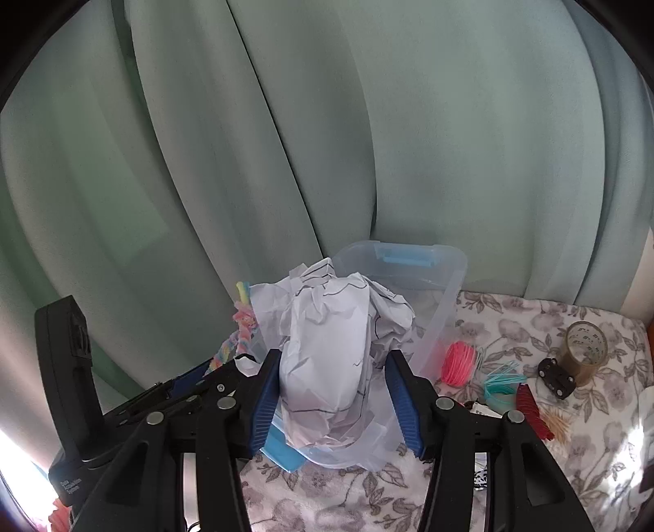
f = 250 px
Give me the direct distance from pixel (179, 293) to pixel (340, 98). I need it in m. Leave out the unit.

0.38

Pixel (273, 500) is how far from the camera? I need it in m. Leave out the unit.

0.26

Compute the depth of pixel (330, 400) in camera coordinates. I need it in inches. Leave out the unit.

4

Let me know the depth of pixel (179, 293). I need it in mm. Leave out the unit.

350

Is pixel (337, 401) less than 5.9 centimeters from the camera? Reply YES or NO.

NO

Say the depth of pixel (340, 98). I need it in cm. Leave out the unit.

28

